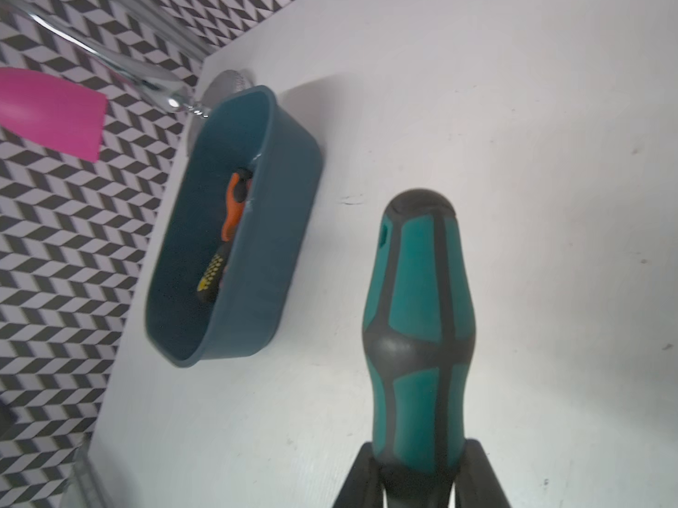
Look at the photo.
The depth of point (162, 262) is 15 inches.
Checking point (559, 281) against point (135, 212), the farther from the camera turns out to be point (135, 212).
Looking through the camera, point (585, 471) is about 5 inches away.
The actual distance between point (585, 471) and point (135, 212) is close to 27 inches.
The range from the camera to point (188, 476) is 14 inches.
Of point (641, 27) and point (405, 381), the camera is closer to point (405, 381).
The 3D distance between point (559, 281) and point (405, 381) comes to 5 inches.
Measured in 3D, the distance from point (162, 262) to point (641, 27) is 18 inches.
